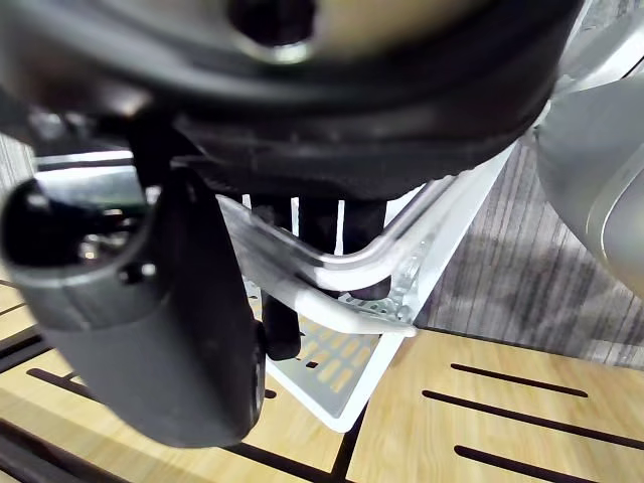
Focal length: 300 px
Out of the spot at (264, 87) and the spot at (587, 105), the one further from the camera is the spot at (587, 105).
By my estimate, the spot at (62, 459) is 31.2 cm from the camera.
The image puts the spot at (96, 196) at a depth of 4.5 cm.
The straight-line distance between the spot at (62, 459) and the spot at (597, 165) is 52.7 cm.
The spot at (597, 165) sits 16.5 cm from the camera.
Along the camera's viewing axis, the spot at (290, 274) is 9.0 cm out.
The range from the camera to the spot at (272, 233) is 8.8 cm.
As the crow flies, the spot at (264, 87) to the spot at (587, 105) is 22.6 cm.
